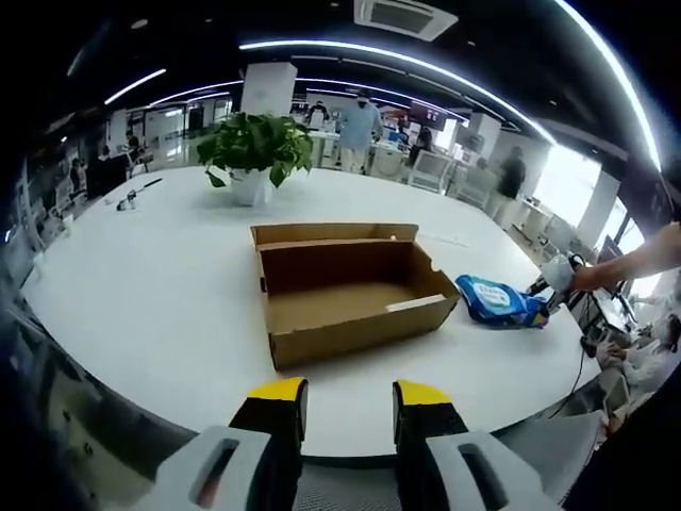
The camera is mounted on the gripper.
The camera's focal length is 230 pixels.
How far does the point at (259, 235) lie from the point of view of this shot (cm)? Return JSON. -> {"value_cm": 44.5}
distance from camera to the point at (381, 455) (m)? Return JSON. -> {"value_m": 0.206}
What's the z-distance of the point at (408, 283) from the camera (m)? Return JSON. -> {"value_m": 0.449}
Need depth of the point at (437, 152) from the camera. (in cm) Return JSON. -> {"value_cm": 244.0}
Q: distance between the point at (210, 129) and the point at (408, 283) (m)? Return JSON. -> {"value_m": 6.185}
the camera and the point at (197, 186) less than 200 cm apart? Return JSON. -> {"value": true}
